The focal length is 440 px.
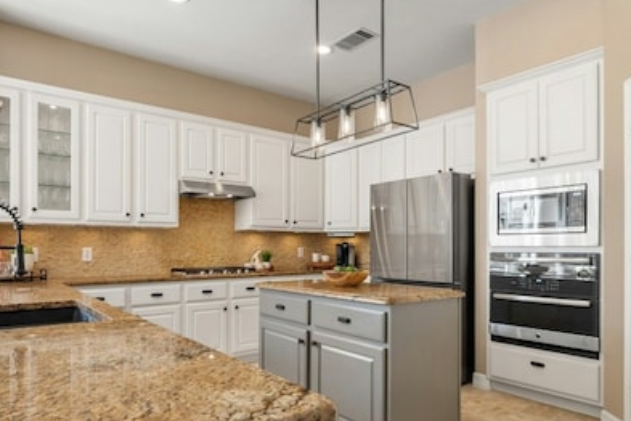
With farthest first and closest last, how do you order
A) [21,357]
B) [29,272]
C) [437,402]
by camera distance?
1. [29,272]
2. [437,402]
3. [21,357]

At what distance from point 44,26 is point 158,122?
1117mm

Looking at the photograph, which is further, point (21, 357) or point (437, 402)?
point (437, 402)

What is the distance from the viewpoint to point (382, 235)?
423 centimetres

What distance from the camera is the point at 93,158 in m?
3.75

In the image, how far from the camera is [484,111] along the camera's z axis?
3705 mm

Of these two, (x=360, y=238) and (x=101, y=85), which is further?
(x=360, y=238)

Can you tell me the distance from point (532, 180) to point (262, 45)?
2.55 m

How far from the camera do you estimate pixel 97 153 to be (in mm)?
3770

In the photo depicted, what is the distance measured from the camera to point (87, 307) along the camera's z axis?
5.81ft

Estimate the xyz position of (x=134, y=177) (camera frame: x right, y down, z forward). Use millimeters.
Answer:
(-1617, -276, 3955)

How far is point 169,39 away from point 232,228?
1960 millimetres

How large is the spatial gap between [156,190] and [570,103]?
336cm

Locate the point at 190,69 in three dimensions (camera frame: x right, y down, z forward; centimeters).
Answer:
(-128, -140, 465)

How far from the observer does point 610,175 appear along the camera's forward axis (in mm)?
2841

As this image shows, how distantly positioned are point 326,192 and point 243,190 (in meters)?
1.22

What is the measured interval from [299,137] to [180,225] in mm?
1757

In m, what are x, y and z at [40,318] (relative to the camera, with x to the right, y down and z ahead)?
(-1.24, 0.49, 1.93)

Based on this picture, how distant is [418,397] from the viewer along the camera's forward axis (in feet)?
7.40

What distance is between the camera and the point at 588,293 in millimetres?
2921

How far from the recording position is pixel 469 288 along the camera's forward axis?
12.0 ft

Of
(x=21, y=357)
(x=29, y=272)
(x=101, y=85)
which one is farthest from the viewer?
(x=101, y=85)
